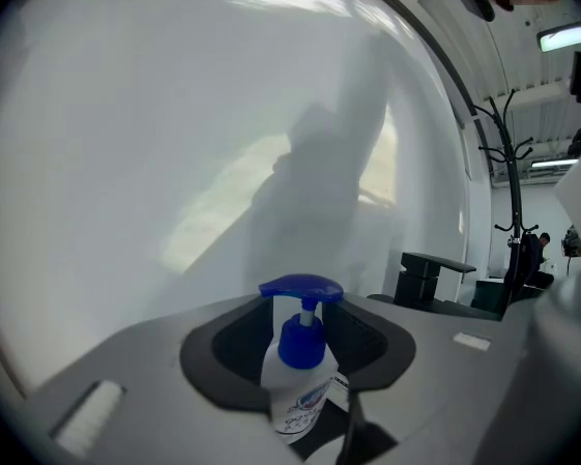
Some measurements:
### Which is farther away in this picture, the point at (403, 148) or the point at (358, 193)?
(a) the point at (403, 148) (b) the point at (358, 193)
a

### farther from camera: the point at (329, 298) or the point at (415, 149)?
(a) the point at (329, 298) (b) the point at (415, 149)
b

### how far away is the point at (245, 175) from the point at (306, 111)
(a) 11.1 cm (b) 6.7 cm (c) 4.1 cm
a

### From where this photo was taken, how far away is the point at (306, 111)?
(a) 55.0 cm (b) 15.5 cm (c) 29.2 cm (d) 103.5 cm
b

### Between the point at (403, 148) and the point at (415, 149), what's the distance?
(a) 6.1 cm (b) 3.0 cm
a

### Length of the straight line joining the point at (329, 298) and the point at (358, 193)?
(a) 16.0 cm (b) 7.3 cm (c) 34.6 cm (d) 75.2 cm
a

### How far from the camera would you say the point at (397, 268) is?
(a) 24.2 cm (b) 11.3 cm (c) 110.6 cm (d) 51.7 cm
a

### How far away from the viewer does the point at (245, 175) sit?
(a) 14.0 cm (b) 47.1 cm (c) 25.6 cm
a

